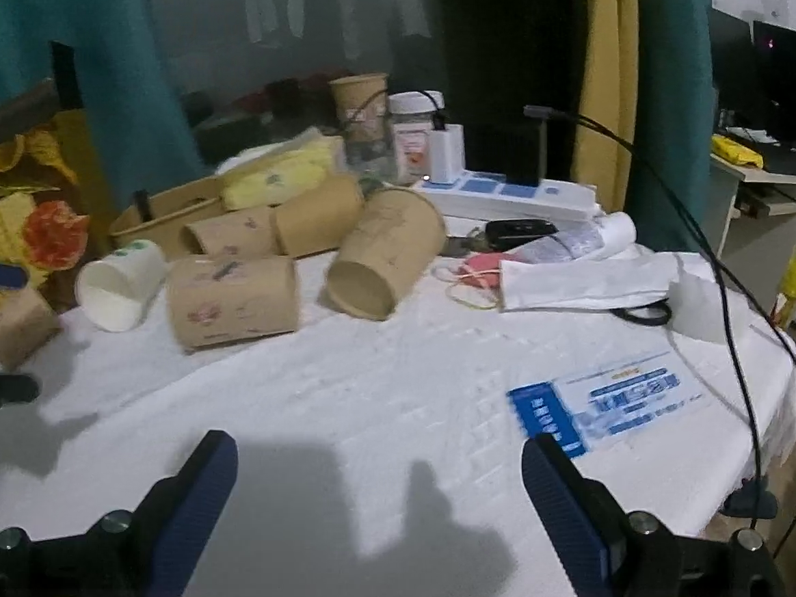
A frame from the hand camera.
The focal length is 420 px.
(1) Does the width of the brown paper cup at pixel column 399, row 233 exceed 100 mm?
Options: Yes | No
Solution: No
